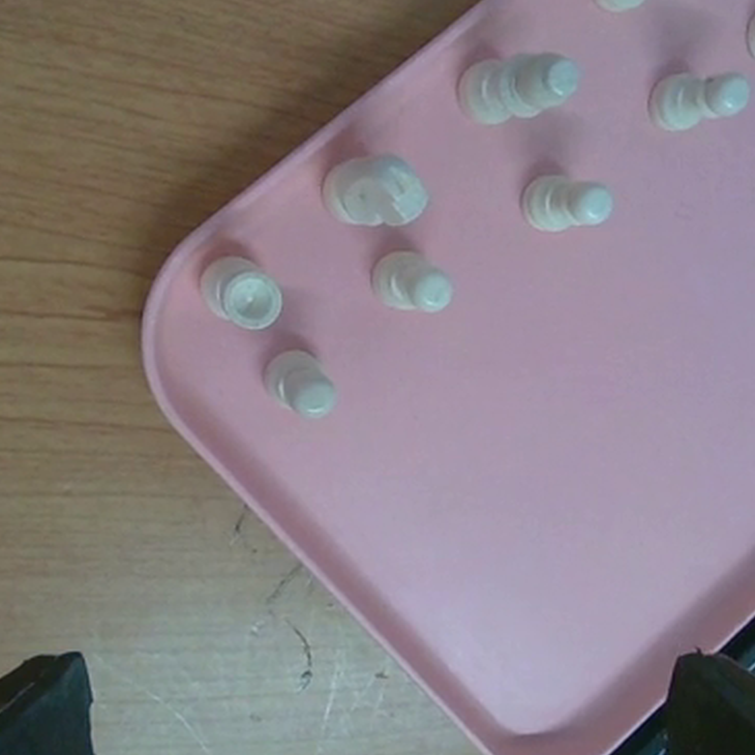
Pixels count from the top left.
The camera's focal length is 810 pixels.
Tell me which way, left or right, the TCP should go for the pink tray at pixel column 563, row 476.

Right.

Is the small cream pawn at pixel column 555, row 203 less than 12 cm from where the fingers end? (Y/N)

N.

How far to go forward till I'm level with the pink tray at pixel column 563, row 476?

About 6.1 in.

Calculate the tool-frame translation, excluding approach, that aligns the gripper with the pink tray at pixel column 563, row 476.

2.3 in right and 2.2 in down.

